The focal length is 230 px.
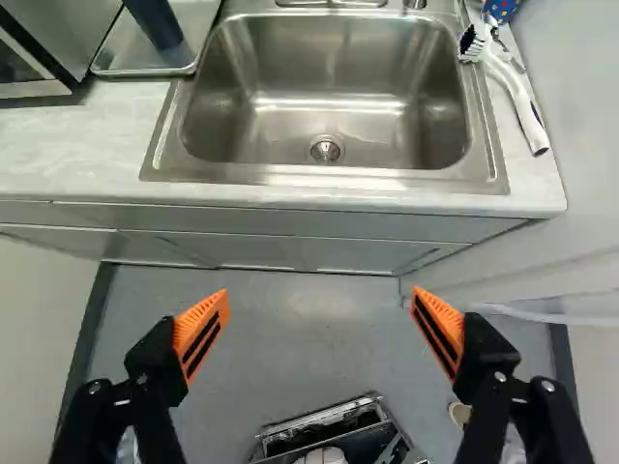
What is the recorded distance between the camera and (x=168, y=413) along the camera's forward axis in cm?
9.2

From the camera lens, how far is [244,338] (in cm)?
109.0

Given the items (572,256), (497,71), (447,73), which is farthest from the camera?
(447,73)

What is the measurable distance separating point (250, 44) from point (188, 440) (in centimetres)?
145.4

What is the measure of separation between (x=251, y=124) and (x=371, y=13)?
1.268 ft

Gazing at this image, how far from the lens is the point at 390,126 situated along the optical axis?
653mm

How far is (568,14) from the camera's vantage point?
13.25 inches

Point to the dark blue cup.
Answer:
(156,21)

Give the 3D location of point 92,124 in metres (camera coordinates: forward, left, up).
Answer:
(0.429, 0.431, 0.223)

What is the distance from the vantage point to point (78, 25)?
0.410 metres

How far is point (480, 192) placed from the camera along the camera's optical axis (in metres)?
0.370

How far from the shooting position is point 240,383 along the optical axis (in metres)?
1.038

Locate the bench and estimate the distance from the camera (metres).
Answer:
[58, 145], 0.419 metres

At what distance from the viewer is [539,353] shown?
106.8 cm

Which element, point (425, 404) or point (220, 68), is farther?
point (425, 404)

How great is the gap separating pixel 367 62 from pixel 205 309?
695mm

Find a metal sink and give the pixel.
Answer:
[318, 178]

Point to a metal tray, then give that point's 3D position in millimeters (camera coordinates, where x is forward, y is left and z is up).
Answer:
(116, 58), at (458, 414, 375)

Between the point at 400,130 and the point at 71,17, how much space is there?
0.737 metres

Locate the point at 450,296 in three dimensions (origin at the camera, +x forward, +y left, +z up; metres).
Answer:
(0.702, -0.399, -0.167)

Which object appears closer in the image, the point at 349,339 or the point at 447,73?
the point at 447,73
